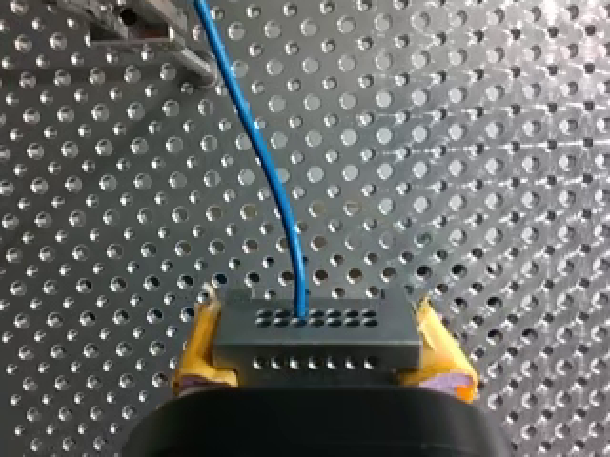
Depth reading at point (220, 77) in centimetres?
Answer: Approximately 32.6 cm.
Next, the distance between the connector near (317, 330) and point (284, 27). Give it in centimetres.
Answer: Approximately 24.0 cm.
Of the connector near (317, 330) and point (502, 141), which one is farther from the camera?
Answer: Point (502, 141).
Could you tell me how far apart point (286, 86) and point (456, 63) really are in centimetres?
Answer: Approximately 9.4 cm.
